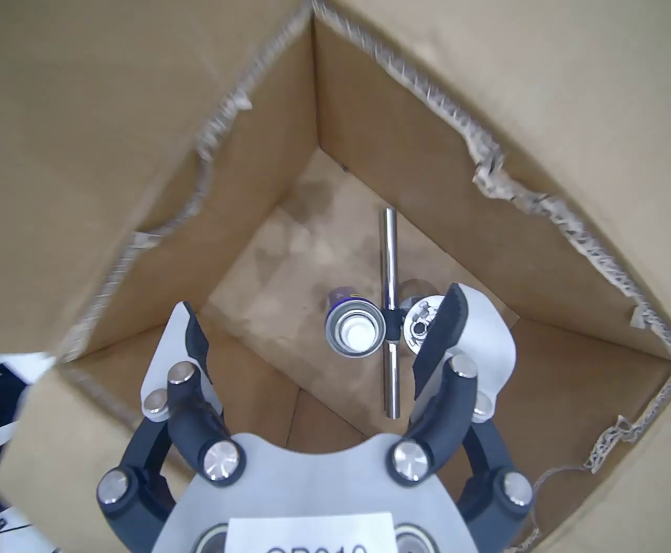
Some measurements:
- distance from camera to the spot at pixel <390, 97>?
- About 13.0 centimeters
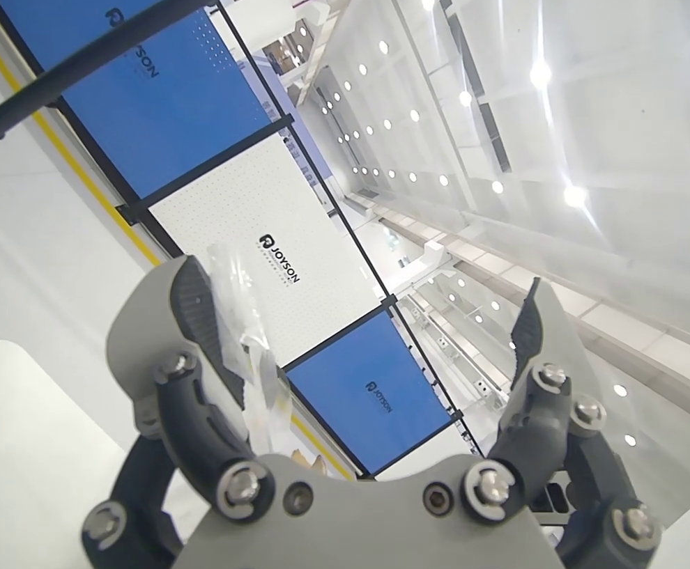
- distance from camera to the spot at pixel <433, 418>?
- About 304.0 centimeters
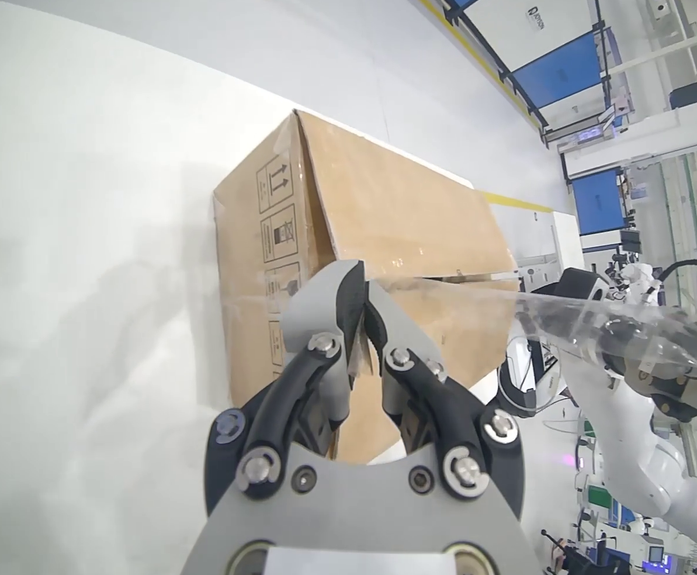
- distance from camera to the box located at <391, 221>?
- About 20.8 centimeters
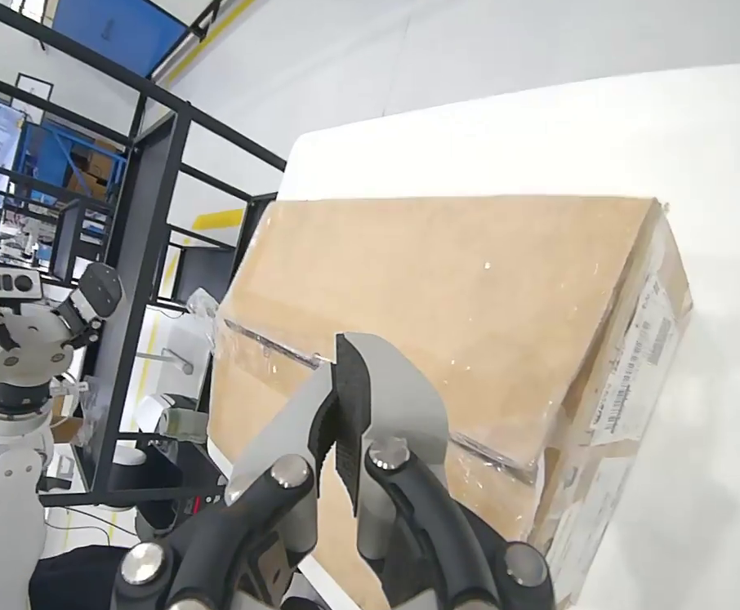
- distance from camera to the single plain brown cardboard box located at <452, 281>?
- About 20.6 centimeters
